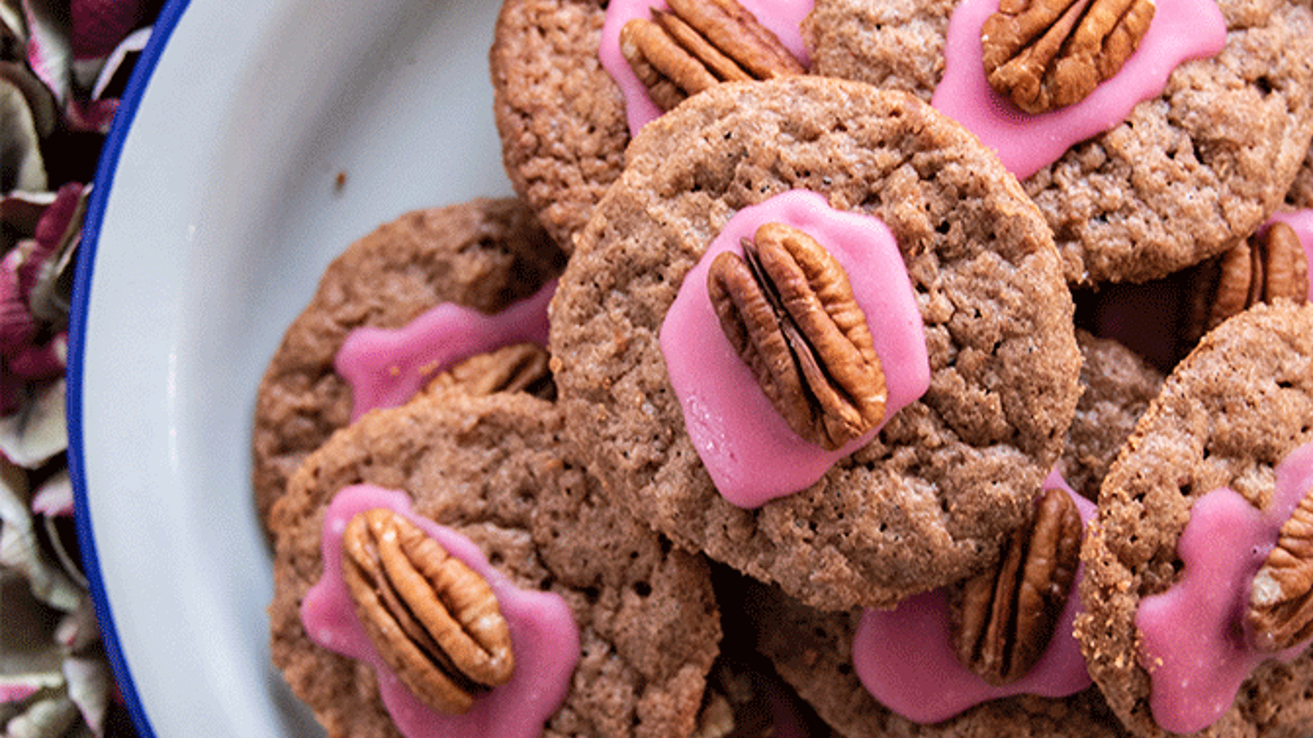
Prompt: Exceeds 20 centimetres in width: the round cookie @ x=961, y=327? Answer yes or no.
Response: no

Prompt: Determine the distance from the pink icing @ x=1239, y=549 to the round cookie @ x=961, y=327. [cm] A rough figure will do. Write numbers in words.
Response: five centimetres

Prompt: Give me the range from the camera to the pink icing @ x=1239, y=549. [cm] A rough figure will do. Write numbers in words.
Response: twenty-four centimetres

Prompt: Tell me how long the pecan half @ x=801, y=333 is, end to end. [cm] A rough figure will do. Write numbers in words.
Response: three centimetres

